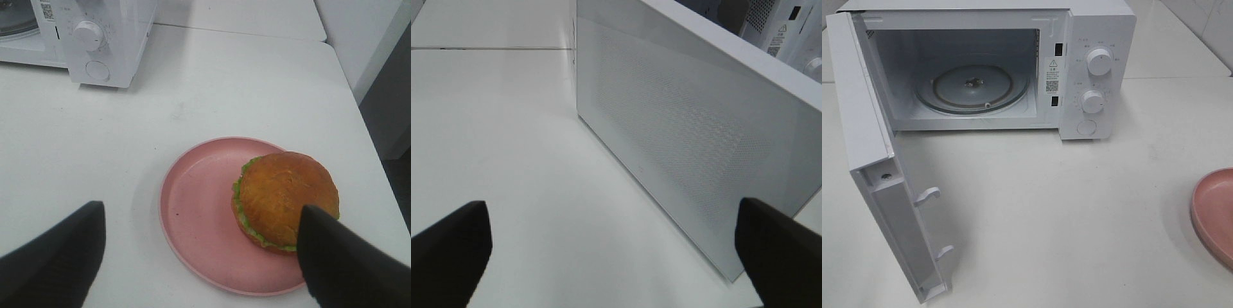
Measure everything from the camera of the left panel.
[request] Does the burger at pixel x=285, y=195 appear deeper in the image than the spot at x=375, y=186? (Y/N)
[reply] N
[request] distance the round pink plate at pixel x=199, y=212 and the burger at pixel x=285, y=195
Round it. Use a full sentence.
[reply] The distance of the round pink plate at pixel x=199, y=212 from the burger at pixel x=285, y=195 is about 12cm.
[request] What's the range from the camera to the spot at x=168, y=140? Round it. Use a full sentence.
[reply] The estimated depth of the spot at x=168, y=140 from the camera is 47cm.
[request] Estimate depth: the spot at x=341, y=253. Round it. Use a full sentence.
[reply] The z-distance from the camera to the spot at x=341, y=253 is 9cm.
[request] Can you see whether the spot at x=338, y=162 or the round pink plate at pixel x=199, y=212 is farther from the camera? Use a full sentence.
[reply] Between the round pink plate at pixel x=199, y=212 and the spot at x=338, y=162, the one that lies farther from the camera is the spot at x=338, y=162.
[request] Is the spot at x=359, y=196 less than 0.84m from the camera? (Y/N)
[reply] Y
